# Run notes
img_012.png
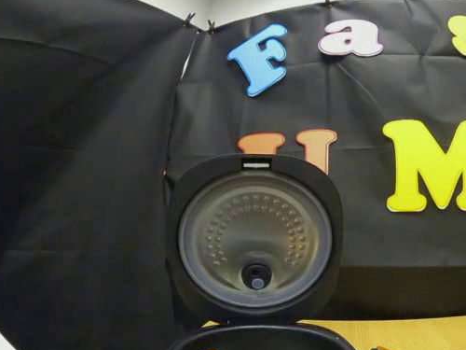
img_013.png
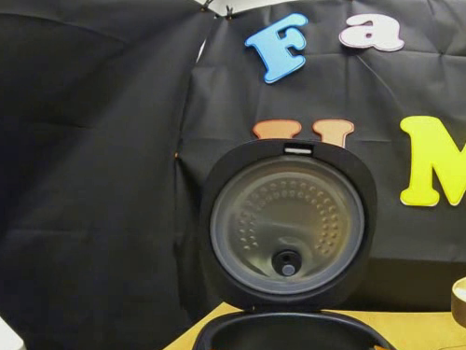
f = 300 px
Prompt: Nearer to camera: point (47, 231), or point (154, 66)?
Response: Point (47, 231).

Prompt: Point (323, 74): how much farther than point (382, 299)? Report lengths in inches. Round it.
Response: Roughly 9 in.

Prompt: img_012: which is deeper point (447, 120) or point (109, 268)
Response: Point (109, 268).

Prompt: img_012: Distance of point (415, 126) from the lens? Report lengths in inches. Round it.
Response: Roughly 27 in.

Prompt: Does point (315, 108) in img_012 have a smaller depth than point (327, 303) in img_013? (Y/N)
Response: N.

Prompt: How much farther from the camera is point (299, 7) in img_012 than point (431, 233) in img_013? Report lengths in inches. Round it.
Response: 15 in.

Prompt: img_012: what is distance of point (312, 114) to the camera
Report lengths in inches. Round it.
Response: Roughly 34 in.

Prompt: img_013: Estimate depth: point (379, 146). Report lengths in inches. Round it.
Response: Roughly 29 in.

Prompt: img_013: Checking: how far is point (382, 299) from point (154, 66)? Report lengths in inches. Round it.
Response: Roughly 45 in.

